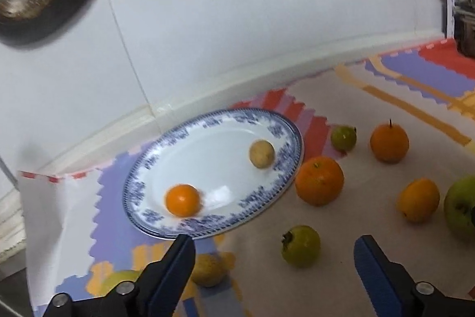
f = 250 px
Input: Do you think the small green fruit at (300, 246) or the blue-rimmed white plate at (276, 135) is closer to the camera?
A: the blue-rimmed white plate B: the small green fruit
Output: B
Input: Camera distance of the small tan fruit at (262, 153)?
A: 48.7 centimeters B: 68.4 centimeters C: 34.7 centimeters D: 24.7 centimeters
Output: D
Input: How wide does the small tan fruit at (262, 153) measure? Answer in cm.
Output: 2.6 centimeters
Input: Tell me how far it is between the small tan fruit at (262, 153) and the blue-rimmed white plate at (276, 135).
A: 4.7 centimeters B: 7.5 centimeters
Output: A
